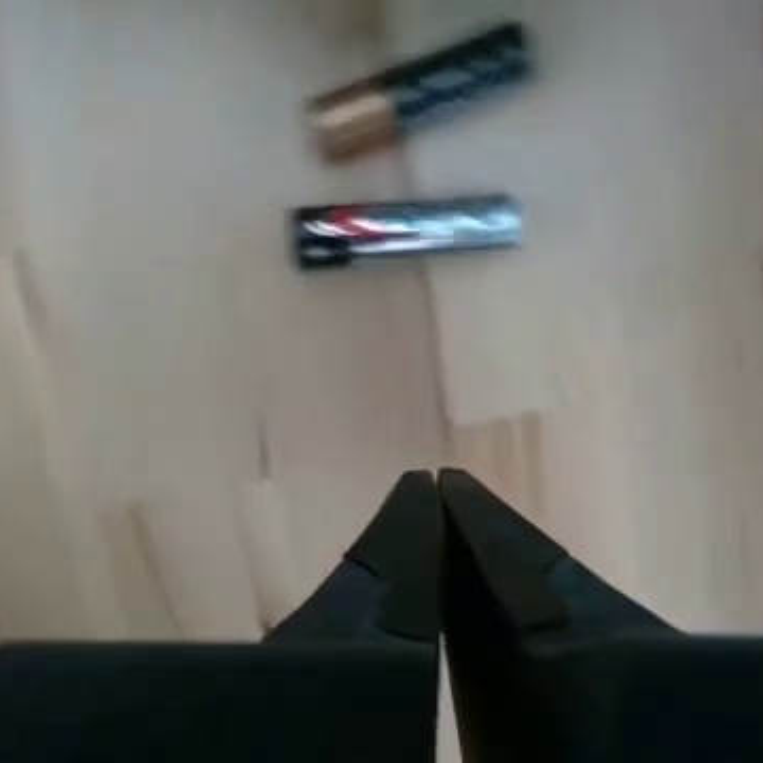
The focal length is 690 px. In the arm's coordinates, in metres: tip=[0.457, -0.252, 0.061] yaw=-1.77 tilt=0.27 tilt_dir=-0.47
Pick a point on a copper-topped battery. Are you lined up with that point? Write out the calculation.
Copper-topped battery: pixel (420, 92)
Going straight down, the gripper lands at: (388, 436)
Offset right in the image: about 0.004 m
Offset up in the image: about 0.075 m
Image right, in the arm's axes = (cos(yaw), sin(yaw)) = (cos(-1.77), sin(-1.77)) = (-0.198, -0.980)
Image up, in the arm's axes = (-sin(yaw), cos(yaw)) = (0.980, -0.198)
Move = offset right * image right + offset up * image up = 0.004 * (-0.198, -0.980) + 0.075 * (0.980, -0.198) = (0.073, -0.019) m
Target = tip + move = (0.457, -0.252) + (0.073, -0.019) = (0.530, -0.271) m
Distance to move = sqrt(0.073^2 + (-0.019)^2) = 0.075 m
Lined up (within 0.02 m)? 0.075 >= 0.02, so no
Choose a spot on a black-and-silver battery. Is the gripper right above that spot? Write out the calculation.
Black-and-silver battery: pixel (344, 234)
Going straight down, the gripper lands at: (388, 436)
Offset right in the image: about -0.011 m
Offset up in the image: about 0.046 m
Image right, in the arm's axes = (cos(yaw), sin(yaw)) = (cos(-1.77), sin(-1.77)) = (-0.198, -0.980)
Image up, in the arm's axes = (-sin(yaw), cos(yaw)) = (0.980, -0.198)
Move = offset right * image right + offset up * image up = -0.011 * (-0.198, -0.980) + 0.046 * (0.980, -0.198) = (0.047, 0.002) m
Target = tip + move = (0.457, -0.252) + (0.047, 0.002) = (0.504, -0.250) m
Distance to move = sqrt(0.047^2 + 0.002^2) = 0.047 m
Lined up (within 0.02 m)? 0.047 >= 0.02, so no
